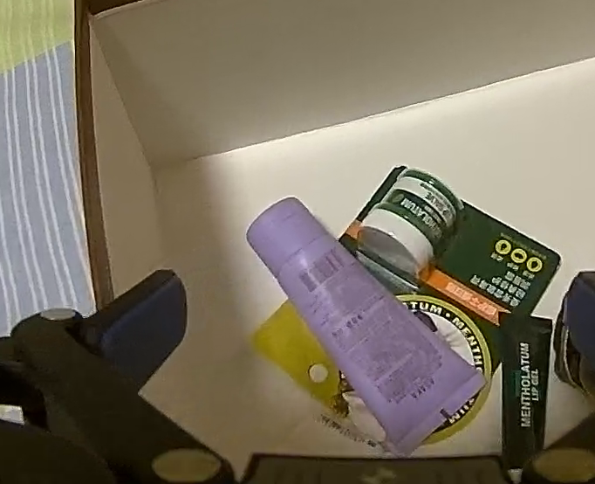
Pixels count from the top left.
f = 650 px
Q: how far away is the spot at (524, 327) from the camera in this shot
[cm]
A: Roughly 26.8 cm from the viewpoint.
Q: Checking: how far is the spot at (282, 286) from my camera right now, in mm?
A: Its depth is about 272 mm.
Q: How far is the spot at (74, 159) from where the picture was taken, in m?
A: Its depth is about 0.330 m.
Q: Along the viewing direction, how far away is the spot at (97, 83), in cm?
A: It's roughly 22.0 cm from the lens.
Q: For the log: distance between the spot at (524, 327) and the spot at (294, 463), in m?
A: About 0.223 m.
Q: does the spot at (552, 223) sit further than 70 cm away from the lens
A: nope
